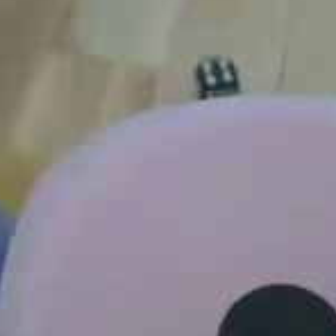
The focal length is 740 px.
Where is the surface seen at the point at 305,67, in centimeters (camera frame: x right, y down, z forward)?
(5.2, -3.8, 27.9)

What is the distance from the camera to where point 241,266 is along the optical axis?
93 millimetres

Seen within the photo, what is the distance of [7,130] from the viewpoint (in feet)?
0.87

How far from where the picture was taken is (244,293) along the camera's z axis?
0.300 ft

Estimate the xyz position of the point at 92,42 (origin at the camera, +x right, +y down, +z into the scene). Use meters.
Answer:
(-0.028, -0.048, 0.287)

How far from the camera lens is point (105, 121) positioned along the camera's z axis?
0.873ft

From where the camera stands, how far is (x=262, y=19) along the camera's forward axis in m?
0.29

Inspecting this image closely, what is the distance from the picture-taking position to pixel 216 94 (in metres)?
0.26

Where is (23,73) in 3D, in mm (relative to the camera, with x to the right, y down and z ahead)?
(-53, -34, 279)

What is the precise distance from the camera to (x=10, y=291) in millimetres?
96

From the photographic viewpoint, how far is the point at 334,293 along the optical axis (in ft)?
0.30

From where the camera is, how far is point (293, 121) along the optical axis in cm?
10.0
